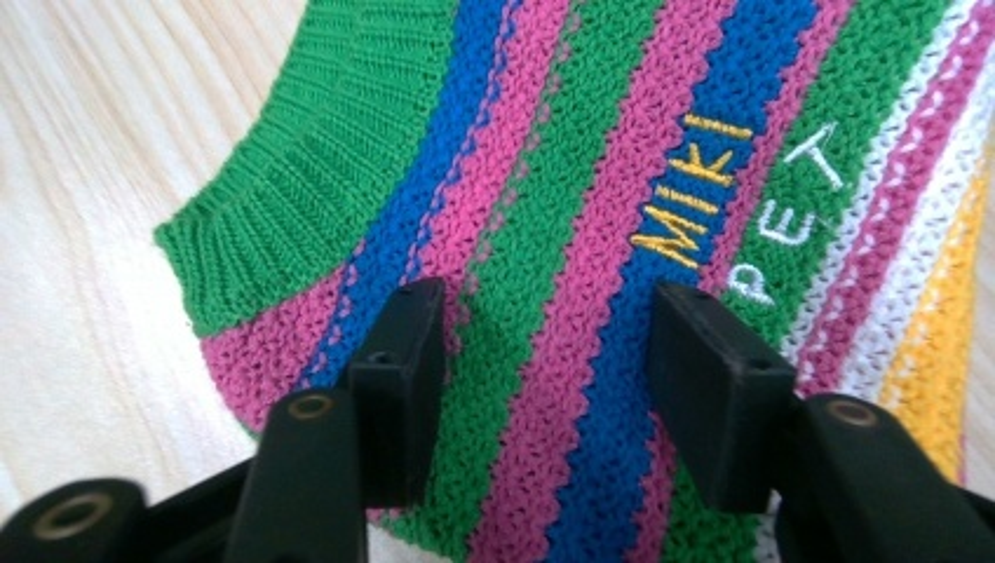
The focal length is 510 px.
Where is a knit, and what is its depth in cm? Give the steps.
Pixel: (554, 153)
Opposite edges: (181, 280), (968, 280)
Size in pixels = 968 − 181 = 787 px
Physical size ≈ 15.2 cm
Distance = focal length × physical size ÷ size in pixels = 510 × 15.2 ÷ 787 = 9.9 cm
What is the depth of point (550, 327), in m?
0.092
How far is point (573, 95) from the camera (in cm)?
10.0
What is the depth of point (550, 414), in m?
0.090
